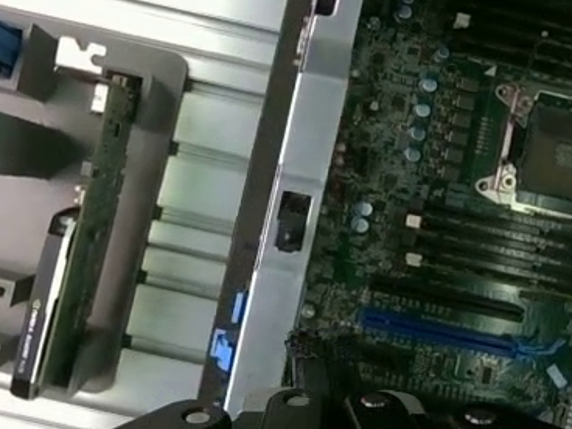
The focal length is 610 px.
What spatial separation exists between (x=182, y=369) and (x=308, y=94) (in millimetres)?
230

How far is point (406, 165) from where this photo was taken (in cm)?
35.2

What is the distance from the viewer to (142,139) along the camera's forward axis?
14.35 inches

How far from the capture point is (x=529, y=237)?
0.354 m

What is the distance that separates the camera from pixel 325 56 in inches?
8.19

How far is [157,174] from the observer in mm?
366

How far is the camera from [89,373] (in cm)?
35.0

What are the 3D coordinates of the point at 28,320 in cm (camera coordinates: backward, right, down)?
(-29.3, -12.2, 5.0)

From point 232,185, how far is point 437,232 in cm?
12.4

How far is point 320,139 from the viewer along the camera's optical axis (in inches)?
7.93

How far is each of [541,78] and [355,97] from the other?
0.361ft

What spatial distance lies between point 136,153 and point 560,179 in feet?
0.819

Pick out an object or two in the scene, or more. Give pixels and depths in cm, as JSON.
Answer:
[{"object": "gpu", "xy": [80, 244], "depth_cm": 29.5}, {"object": "motherboard", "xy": [479, 213], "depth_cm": 35.1}]

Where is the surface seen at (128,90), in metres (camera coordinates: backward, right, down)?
(-0.306, -0.080, -0.063)

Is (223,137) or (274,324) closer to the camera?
(274,324)

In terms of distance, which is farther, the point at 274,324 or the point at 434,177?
the point at 434,177

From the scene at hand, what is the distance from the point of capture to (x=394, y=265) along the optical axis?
35.5 centimetres
